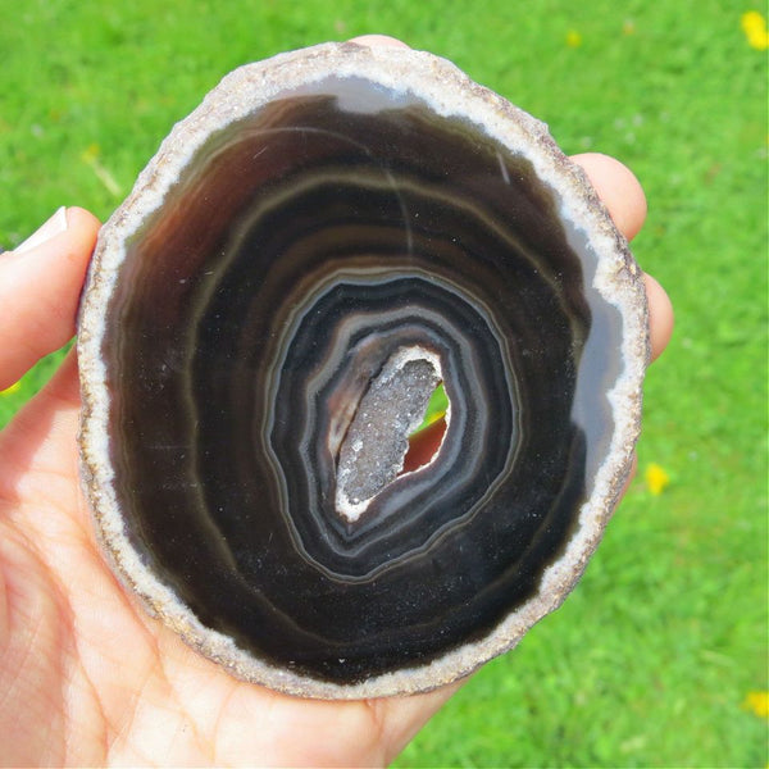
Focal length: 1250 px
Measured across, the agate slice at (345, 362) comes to 8.7 cm.
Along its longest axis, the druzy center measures 3.1 cm.
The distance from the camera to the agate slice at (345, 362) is 19.9 cm.
